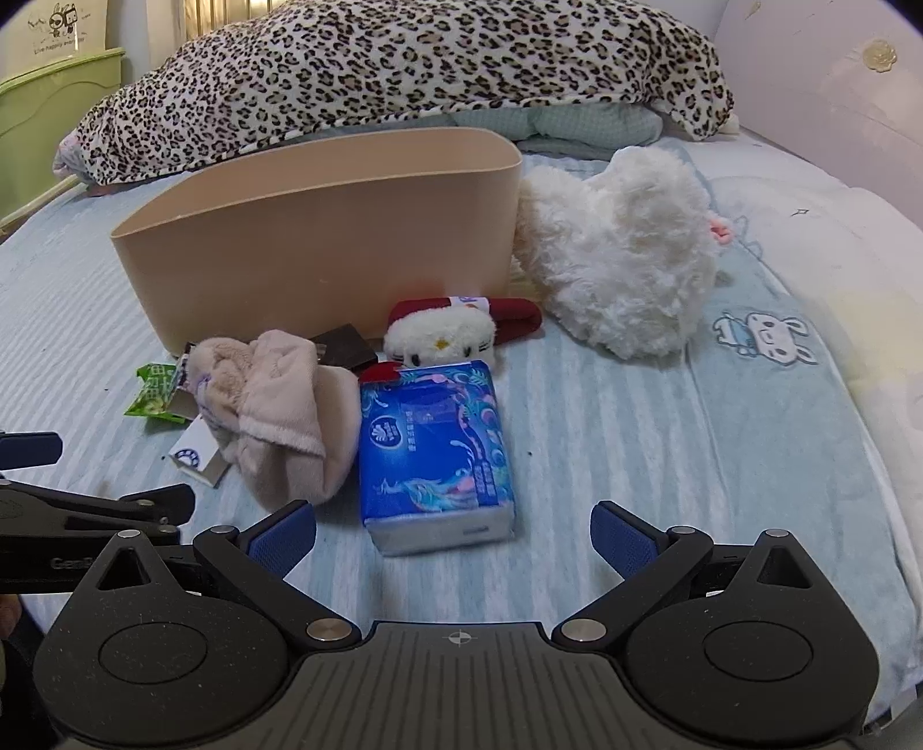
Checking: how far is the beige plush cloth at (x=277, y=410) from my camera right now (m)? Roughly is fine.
About 0.17 m from the camera.
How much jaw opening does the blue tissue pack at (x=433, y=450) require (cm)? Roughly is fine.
7 cm, roughly.
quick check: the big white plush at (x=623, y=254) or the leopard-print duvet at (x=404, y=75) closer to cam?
The big white plush is closer to the camera.
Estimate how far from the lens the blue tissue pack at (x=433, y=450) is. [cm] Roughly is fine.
About 20 cm from the camera.
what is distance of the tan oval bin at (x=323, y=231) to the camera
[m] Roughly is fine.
Close to 0.22 m.
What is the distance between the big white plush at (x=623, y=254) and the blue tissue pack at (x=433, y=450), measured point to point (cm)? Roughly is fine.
Around 17 cm.
